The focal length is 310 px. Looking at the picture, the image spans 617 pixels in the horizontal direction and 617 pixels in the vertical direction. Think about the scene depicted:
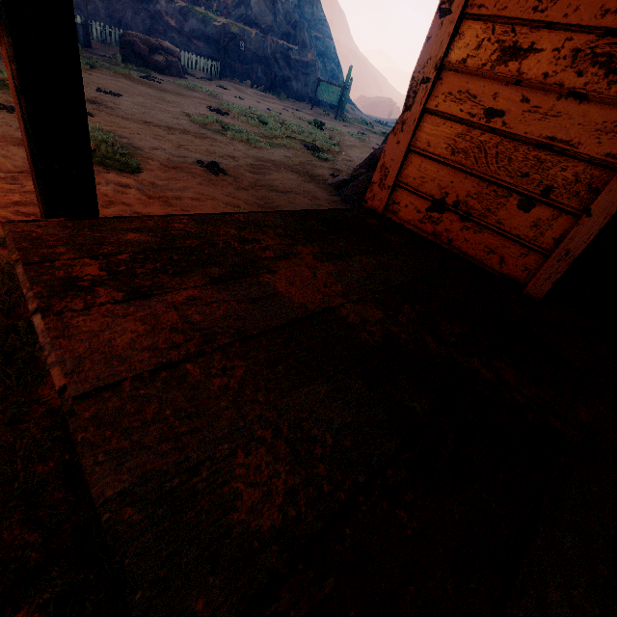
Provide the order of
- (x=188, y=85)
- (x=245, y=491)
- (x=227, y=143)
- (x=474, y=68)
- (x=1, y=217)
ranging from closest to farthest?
(x=245, y=491) → (x=474, y=68) → (x=1, y=217) → (x=227, y=143) → (x=188, y=85)

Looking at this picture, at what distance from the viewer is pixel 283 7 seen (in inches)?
1091

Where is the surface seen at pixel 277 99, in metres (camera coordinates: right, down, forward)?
(-2.35, -15.66, 23.14)

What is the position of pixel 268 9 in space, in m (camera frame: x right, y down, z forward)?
(-3.43, -25.67, 26.45)

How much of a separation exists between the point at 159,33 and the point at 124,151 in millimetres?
25021

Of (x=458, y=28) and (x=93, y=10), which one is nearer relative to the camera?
(x=458, y=28)

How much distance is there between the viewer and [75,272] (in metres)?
0.86

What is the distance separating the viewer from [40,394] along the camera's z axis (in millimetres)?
1560

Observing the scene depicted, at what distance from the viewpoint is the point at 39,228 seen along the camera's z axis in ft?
3.23

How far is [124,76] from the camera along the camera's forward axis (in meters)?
10.9

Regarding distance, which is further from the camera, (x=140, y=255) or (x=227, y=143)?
(x=227, y=143)

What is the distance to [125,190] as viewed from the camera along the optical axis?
12.3 feet

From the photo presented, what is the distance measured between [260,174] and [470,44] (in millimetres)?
4919

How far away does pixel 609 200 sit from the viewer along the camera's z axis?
1.29 metres

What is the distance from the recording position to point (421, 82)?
70.7 inches

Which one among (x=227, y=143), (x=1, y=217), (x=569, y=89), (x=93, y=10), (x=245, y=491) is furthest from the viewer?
(x=93, y=10)

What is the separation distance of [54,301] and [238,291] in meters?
0.46

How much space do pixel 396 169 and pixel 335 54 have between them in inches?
2210

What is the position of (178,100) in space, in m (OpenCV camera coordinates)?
(-4.46, -7.14, 10.60)

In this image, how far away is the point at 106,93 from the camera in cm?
831

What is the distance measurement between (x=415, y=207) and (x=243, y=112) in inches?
492

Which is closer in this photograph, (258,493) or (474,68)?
(258,493)

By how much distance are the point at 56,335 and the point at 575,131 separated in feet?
6.86
